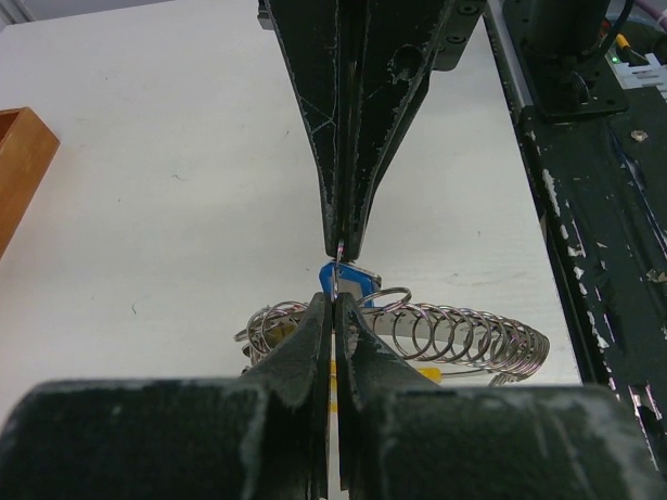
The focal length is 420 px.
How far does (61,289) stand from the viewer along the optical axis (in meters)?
0.346

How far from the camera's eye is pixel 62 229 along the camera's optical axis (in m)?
0.384

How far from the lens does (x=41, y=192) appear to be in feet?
1.370

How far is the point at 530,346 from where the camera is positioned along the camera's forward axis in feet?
0.568

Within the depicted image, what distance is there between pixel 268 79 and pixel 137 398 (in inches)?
18.71

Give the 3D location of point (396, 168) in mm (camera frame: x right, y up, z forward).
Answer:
(53, 69, 358)

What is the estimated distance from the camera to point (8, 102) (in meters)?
0.526

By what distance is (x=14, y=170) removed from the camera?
0.398 metres

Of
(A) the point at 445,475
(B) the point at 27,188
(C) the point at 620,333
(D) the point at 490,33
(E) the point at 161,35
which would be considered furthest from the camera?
(E) the point at 161,35

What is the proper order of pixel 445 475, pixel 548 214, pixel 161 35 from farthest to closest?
pixel 161 35 > pixel 548 214 > pixel 445 475

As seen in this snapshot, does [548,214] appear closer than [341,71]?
No

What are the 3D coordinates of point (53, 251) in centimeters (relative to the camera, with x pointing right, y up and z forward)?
(-24.5, -0.1, 37.1)

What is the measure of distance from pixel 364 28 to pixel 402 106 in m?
0.023

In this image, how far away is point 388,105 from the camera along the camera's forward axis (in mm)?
116

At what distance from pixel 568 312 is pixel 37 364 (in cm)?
37.2

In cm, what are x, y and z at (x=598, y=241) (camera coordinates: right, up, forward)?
(18.4, 0.6, 28.8)

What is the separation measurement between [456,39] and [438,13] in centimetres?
5.1

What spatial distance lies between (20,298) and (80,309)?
62mm

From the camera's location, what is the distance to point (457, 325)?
0.162 metres

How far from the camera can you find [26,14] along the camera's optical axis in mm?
693

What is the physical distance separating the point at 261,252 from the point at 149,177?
15.6cm

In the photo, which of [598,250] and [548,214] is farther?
[548,214]

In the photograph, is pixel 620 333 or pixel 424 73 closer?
pixel 424 73
